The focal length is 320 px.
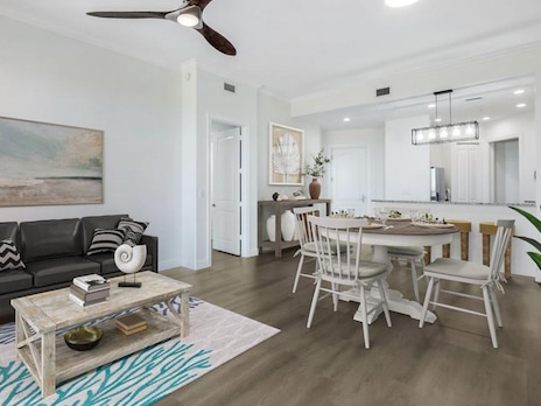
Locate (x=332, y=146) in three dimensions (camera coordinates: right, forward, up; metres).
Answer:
(1.53, 8.15, 1.44)

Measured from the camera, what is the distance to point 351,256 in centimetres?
316

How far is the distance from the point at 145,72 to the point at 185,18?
2.44 m

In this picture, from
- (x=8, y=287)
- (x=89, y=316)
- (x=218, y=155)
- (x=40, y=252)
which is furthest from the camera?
(x=218, y=155)

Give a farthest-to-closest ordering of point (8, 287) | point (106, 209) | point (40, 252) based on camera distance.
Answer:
1. point (106, 209)
2. point (40, 252)
3. point (8, 287)

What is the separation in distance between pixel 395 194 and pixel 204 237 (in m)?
4.07

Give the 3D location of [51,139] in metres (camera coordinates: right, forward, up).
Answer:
(-2.49, 3.37, 0.72)

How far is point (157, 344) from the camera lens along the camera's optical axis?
2381 mm

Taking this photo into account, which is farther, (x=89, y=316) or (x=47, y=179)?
(x=47, y=179)

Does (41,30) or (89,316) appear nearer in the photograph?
(89,316)

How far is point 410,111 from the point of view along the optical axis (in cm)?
604

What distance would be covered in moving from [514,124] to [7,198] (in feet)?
29.5

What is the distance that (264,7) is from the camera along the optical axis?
124 inches

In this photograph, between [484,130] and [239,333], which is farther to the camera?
[484,130]

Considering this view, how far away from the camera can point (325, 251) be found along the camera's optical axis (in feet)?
10.3

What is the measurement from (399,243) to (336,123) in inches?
194

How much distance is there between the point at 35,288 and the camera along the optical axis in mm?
2612

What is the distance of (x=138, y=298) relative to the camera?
2.17 m

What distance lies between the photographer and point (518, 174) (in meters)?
7.80

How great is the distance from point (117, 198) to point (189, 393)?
2903 mm

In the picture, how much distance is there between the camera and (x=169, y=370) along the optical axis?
206cm

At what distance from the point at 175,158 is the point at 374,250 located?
3.06 m

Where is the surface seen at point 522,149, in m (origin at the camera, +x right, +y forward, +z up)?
(5.19, 7.08, 1.12)
